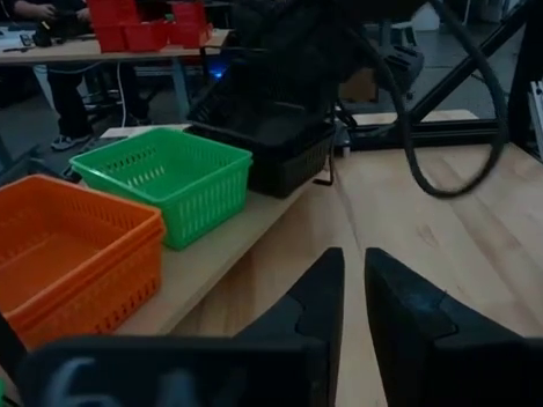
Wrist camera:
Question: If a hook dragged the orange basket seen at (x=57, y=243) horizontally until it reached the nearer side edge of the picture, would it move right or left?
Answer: left

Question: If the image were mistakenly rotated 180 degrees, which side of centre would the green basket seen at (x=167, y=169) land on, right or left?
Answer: right

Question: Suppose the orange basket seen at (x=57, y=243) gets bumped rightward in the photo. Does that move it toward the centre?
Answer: yes

